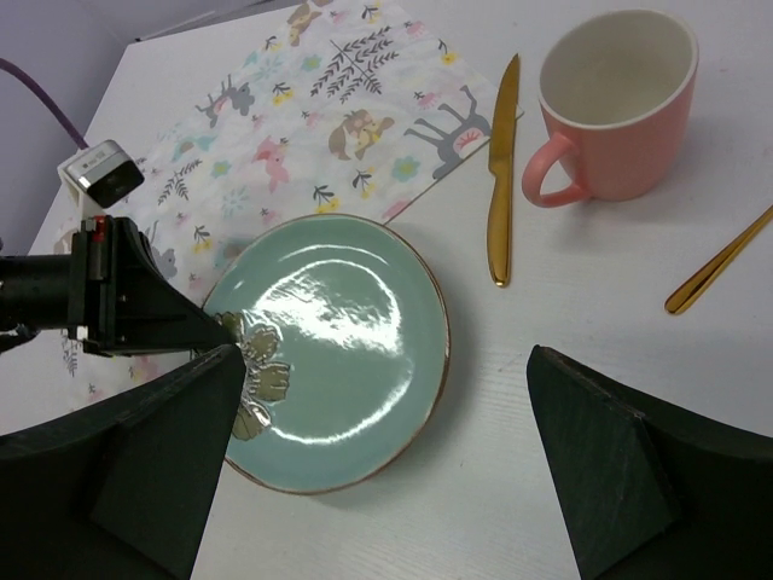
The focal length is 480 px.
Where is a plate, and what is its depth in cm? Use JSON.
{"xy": [350, 351], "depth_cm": 36.1}
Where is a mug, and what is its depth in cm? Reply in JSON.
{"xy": [616, 103], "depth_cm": 30.4}
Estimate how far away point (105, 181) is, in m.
0.360
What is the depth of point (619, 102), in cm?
30.3
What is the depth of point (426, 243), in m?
0.392
